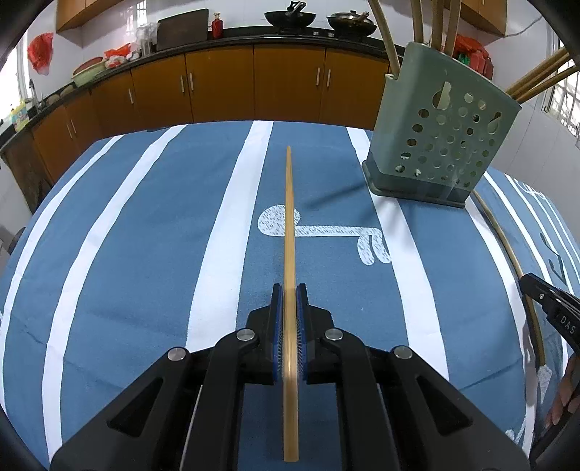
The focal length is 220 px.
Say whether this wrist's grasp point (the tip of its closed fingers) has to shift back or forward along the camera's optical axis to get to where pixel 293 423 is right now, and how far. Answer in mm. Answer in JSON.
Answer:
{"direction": "back", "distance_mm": 61}

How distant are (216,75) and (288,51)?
1.327 ft

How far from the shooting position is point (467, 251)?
160mm

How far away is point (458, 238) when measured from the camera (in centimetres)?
17.0

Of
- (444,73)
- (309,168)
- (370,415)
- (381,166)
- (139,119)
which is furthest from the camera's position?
(139,119)

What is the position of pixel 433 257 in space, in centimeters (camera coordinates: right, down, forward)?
(11.7, 1.8, 15.4)

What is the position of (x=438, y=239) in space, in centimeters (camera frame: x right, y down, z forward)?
(13.3, 0.4, 16.7)

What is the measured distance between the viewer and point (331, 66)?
945 millimetres

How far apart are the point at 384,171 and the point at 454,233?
0.307 feet

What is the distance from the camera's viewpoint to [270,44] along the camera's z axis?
0.836 metres

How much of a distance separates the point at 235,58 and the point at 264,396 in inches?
51.60

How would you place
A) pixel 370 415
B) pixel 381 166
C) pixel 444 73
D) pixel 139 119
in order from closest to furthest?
1. pixel 370 415
2. pixel 444 73
3. pixel 381 166
4. pixel 139 119

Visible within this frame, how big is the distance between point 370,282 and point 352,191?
9.4cm

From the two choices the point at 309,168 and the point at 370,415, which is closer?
the point at 370,415

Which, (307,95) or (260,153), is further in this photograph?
(307,95)

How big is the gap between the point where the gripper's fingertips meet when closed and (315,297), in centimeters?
1.6

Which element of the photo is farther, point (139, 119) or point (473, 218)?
point (139, 119)

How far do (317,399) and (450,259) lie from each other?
0.497ft

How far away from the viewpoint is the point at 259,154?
22.8 centimetres

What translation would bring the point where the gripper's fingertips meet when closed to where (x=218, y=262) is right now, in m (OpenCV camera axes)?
(-0.046, -0.017, 0.012)

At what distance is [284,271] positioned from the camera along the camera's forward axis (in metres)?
0.134

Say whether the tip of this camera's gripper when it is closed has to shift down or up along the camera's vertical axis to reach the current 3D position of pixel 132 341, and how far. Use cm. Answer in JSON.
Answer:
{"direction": "down", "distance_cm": 3.0}

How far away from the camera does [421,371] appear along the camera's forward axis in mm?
51

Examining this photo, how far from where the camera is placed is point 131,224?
158 millimetres

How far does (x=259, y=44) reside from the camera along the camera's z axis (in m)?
0.831

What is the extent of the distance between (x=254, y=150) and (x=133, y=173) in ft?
0.471

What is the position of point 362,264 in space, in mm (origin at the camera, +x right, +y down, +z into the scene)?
(51, 20, 148)
